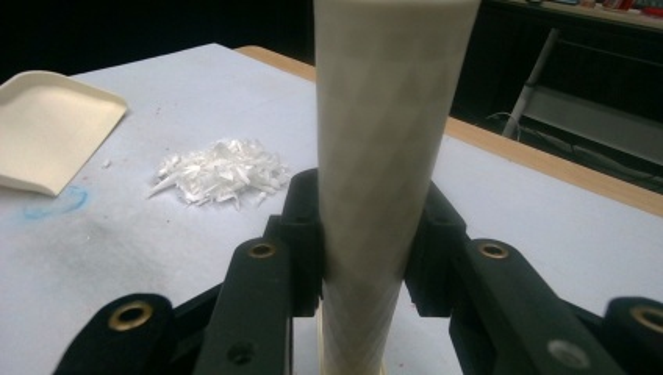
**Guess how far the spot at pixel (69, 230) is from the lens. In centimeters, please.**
28 cm

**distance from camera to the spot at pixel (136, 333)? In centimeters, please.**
5 cm

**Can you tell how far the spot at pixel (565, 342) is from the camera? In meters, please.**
0.05 m

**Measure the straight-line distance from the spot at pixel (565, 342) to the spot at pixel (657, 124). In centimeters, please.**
171 cm

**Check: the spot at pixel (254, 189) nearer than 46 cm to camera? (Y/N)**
Y

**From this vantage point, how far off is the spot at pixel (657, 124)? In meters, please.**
1.26 m

